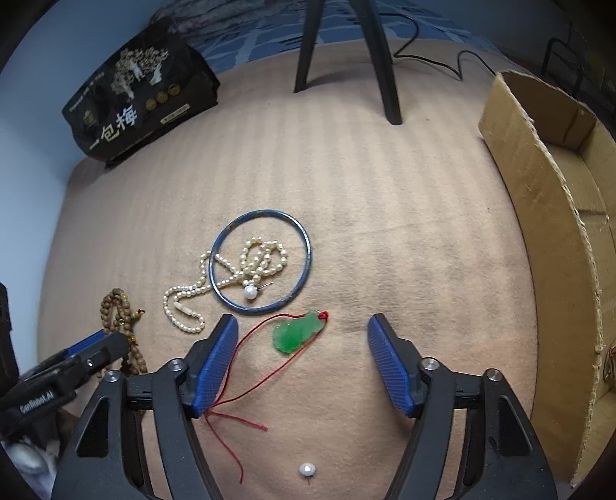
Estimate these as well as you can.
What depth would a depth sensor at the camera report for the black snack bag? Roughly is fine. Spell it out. eight inches
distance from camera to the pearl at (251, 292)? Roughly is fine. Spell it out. five inches
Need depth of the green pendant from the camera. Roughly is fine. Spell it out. five inches
